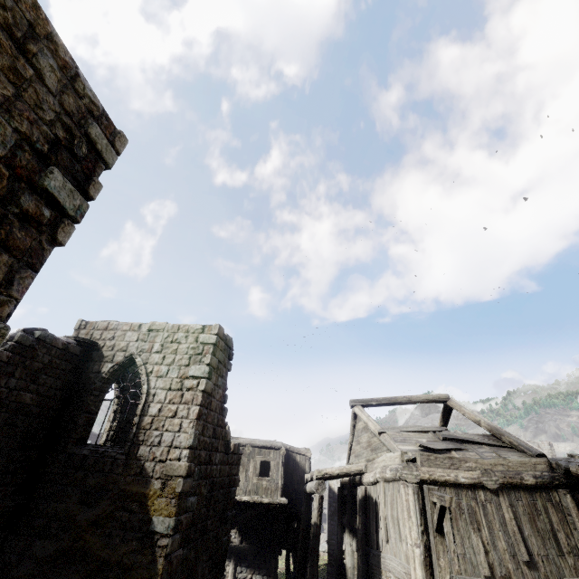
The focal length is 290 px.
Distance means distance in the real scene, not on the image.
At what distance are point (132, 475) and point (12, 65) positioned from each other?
9.81 m

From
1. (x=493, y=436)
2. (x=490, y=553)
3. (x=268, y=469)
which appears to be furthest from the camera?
(x=268, y=469)

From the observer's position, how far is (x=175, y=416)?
30.7 feet

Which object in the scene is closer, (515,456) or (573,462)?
(573,462)

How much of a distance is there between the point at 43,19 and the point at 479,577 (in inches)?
570

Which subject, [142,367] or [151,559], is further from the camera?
[142,367]

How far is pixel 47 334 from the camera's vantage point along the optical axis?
9.27 m

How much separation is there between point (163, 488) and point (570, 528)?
39.5 ft

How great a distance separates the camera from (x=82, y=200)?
13.8 feet

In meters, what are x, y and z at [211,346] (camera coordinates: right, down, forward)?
(-2.83, 2.04, 10.47)

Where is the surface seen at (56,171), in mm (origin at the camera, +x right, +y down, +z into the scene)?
(-3054, -1548, 3795)

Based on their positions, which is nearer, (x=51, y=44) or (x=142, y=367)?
(x=51, y=44)

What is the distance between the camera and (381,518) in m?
10.5

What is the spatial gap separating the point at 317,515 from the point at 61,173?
566 inches

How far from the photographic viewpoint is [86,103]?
4301mm

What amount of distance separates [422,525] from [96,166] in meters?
11.6

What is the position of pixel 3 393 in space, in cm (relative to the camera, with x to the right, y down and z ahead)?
(-800, 289, 809)

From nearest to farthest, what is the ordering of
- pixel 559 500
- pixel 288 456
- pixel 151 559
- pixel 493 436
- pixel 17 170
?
pixel 17 170
pixel 151 559
pixel 559 500
pixel 493 436
pixel 288 456

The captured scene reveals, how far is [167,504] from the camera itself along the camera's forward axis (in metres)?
8.14

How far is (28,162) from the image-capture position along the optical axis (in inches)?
138

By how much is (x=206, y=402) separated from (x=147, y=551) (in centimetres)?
392

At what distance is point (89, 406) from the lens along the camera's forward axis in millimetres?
9859

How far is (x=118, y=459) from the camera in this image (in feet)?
29.0
